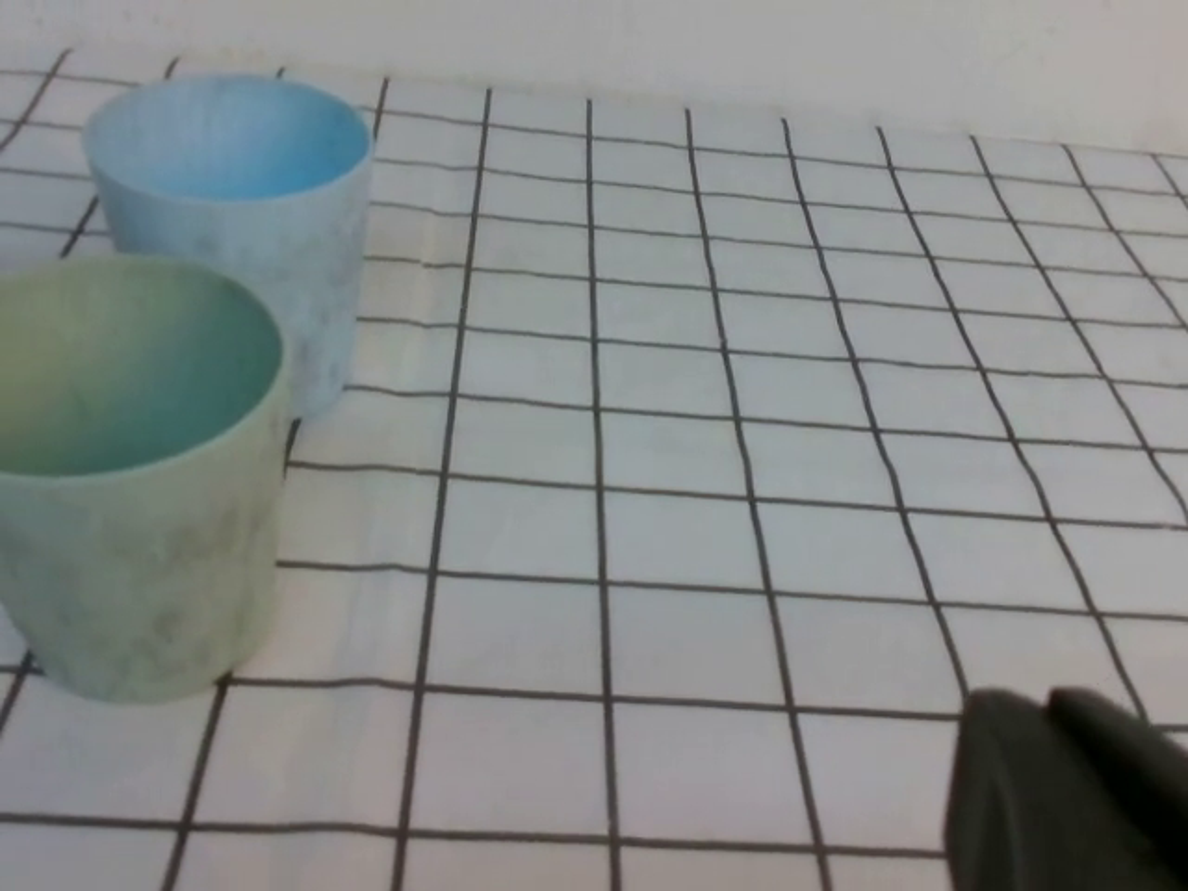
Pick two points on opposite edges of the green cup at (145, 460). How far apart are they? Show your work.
True size ≈ 10.5 cm
Opposite edges: (145, 258), (145, 702)
Size in pixels = 702 − 258 = 444 px
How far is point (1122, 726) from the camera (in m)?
0.105
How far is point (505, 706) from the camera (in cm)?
28.6
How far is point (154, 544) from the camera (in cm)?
22.8
